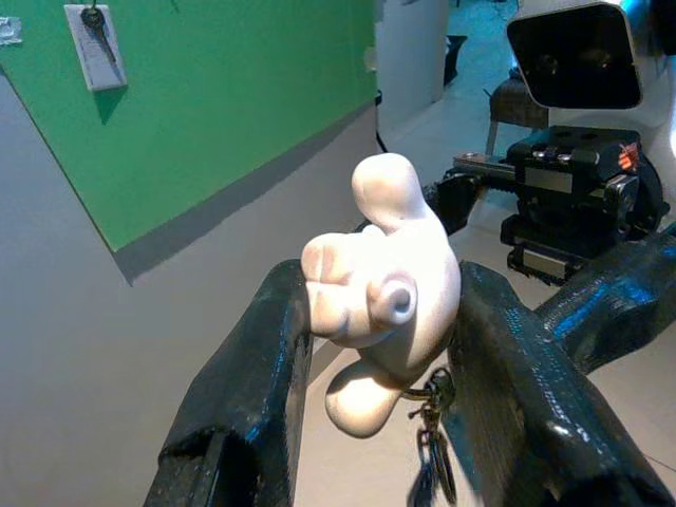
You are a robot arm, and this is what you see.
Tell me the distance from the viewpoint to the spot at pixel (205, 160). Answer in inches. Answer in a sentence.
Relative to the camera, the spot at pixel (205, 160) sits at a depth of 23.6 inches.
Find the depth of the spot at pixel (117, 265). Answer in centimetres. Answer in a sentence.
The spot at pixel (117, 265) lies at roughly 57.1 centimetres from the camera.
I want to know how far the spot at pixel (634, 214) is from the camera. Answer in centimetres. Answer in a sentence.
The z-distance from the camera to the spot at pixel (634, 214) is 15.8 centimetres.
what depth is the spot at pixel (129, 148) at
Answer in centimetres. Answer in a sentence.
The spot at pixel (129, 148) lies at roughly 51.4 centimetres from the camera.
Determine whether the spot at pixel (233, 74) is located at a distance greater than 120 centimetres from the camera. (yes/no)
No.
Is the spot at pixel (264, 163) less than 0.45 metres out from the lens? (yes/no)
No.
